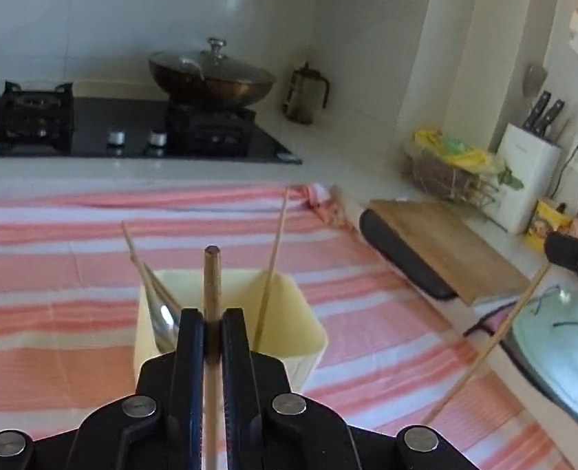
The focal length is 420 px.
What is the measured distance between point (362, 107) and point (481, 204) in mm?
429

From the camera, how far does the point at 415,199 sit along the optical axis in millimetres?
988

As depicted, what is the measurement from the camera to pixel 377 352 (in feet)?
1.897

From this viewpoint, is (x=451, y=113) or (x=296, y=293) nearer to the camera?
(x=296, y=293)

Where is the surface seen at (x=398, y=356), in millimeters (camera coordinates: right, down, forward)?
(161, 172, 582)

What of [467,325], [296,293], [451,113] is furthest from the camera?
[451,113]

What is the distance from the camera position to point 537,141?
2.947 feet

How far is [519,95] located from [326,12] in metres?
0.664

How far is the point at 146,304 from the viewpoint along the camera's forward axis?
14.37 inches

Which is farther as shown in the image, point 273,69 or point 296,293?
point 273,69

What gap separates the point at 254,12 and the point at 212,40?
353 millimetres

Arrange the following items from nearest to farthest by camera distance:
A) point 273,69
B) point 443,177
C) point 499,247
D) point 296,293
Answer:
point 296,293 < point 499,247 < point 443,177 < point 273,69

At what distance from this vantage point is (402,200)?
2.953ft

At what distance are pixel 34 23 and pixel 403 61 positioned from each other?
1004mm

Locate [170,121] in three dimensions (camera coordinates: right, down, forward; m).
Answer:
(-0.290, -0.285, 1.008)

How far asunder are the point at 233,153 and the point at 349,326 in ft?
1.635

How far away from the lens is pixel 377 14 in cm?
106.3

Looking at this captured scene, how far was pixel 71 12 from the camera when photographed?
940 millimetres

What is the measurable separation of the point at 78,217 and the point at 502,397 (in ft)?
2.353

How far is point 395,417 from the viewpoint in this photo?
0.485 metres

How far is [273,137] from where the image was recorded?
1093mm

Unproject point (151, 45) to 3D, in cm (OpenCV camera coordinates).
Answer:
(-38.8, -55.9, 110.9)

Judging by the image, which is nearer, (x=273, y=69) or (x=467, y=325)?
(x=467, y=325)
